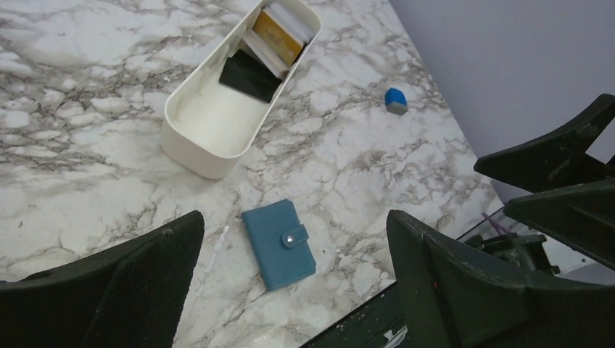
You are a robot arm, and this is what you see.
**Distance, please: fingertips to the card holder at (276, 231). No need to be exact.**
0.27 m

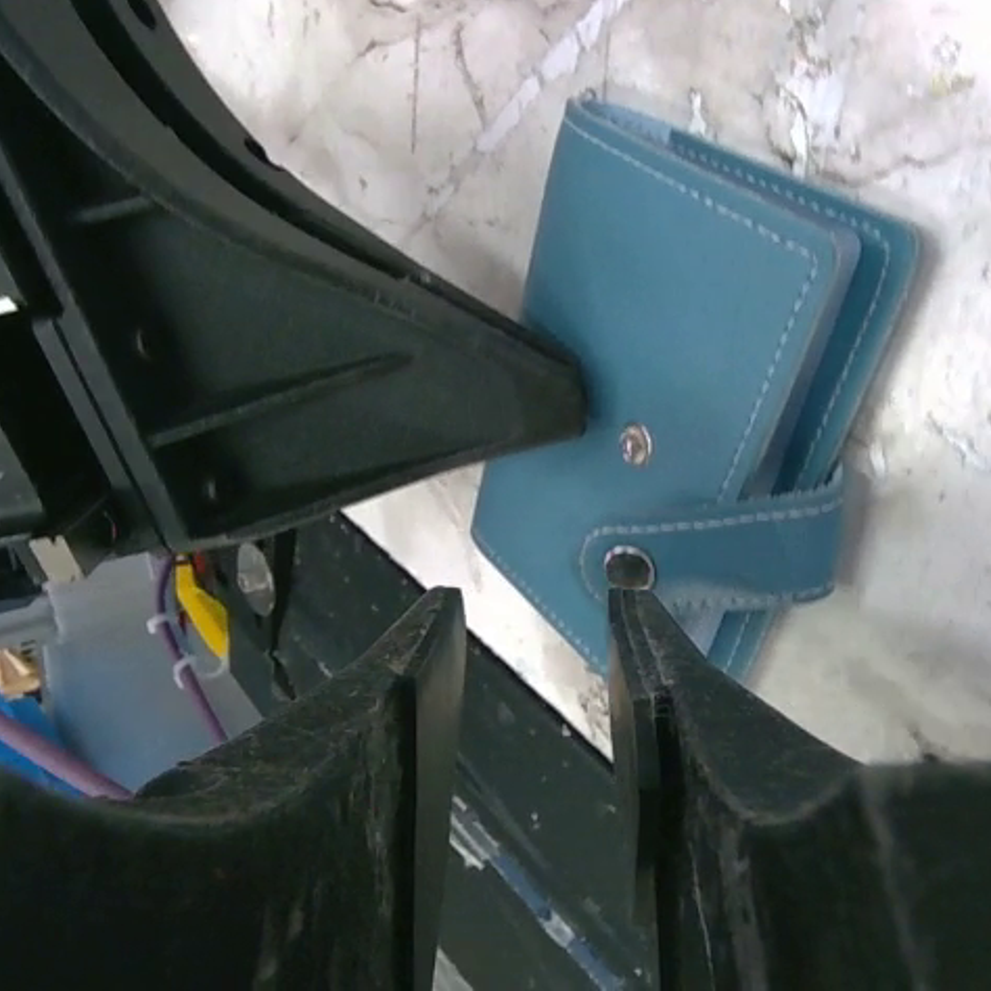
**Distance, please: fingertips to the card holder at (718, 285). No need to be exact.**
0.06 m

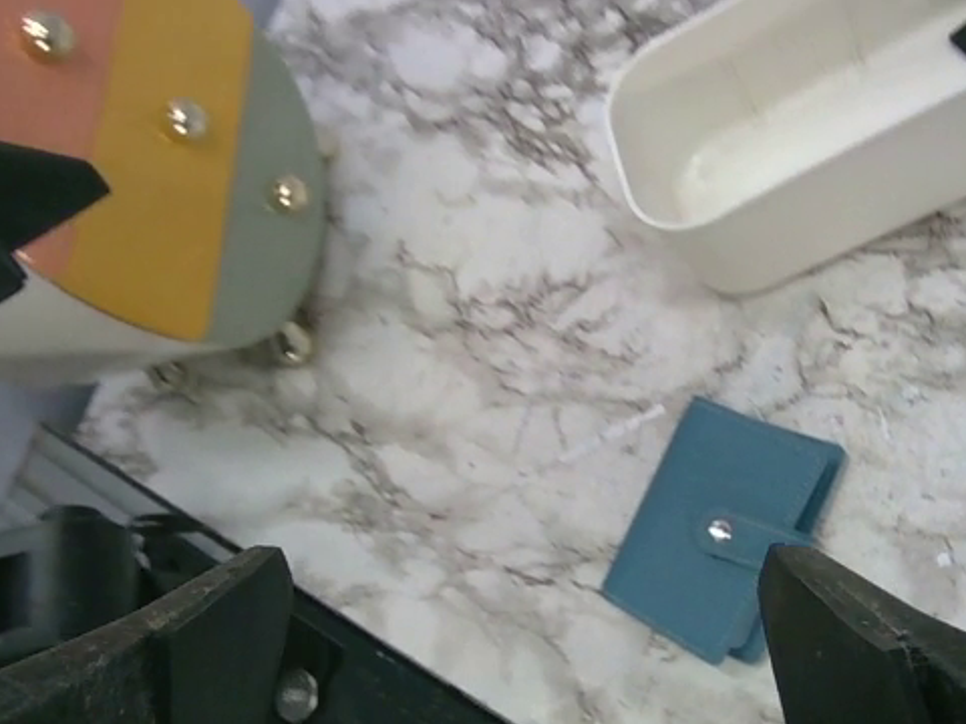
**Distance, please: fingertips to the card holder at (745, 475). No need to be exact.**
0.25 m

